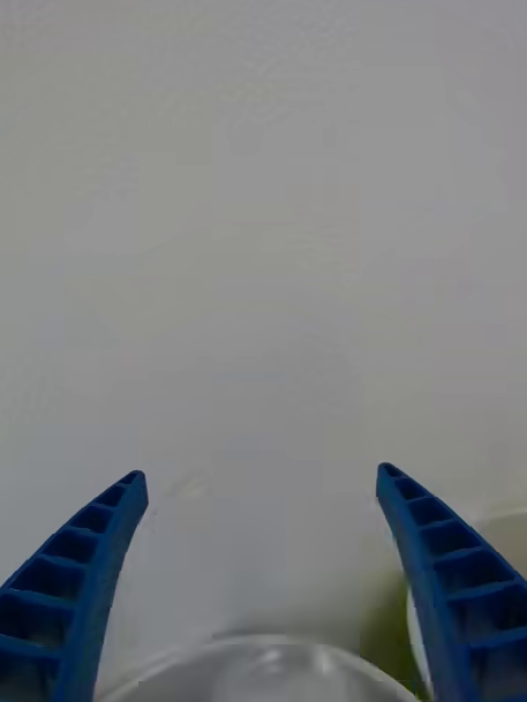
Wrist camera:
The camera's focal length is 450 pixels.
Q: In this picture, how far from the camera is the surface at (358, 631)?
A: around 281 mm
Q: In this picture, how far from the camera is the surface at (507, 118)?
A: around 260 mm
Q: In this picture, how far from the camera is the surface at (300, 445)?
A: around 245 mm
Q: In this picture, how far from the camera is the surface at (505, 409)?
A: around 300 mm
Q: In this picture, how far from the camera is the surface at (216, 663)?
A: around 244 mm
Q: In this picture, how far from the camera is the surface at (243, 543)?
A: around 246 mm
